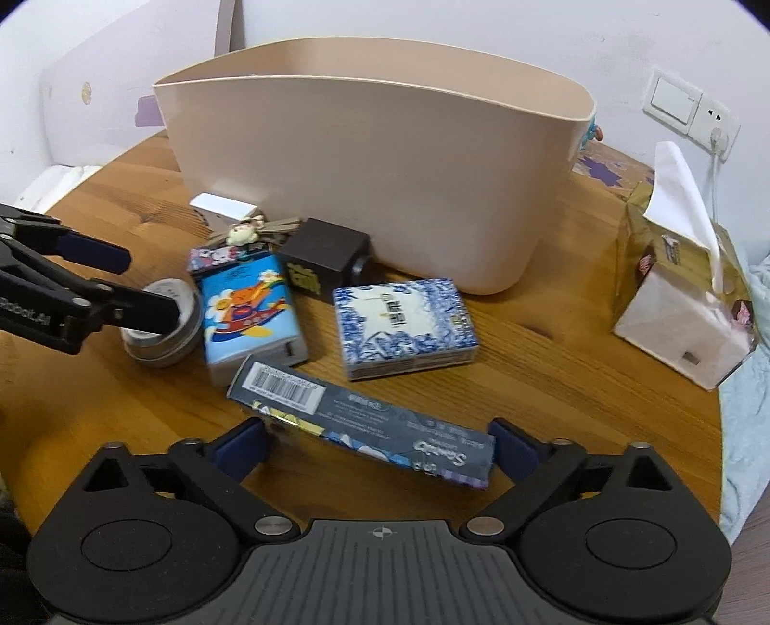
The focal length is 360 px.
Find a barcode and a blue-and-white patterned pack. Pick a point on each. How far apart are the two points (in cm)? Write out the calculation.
Barcode: pixel (284, 388), depth ≈ 14.7 cm
Blue-and-white patterned pack: pixel (407, 327), depth ≈ 16.7 cm
Offset across the image ≈ 5.9 cm
Depth offset = 16.7 − 14.7 = 2.0 cm
Total distance = √(offset across the image² + depth offset²) = √(5.9² + 2.0²) = 6.2 cm
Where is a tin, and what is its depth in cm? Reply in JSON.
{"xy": [163, 348], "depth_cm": 16.4}
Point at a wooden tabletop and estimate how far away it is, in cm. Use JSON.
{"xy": [554, 366], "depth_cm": 18.3}
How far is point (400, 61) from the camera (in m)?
0.265
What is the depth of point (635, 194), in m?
0.216
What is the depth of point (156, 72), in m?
0.567
